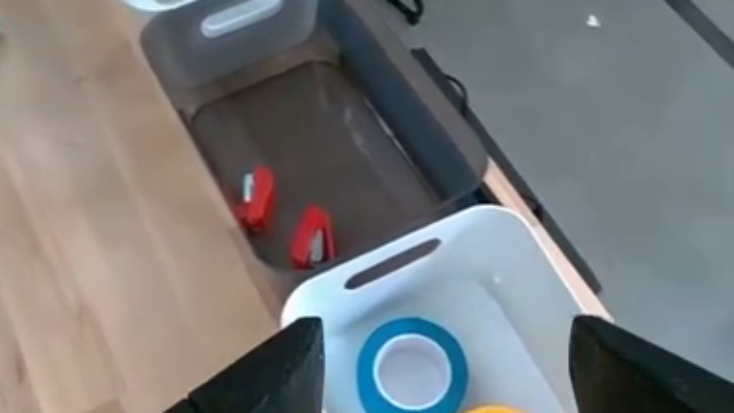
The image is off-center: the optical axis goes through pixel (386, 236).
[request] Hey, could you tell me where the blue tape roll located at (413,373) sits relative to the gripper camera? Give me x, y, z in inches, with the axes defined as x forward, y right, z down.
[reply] (13.6, 0.4, 3.1)
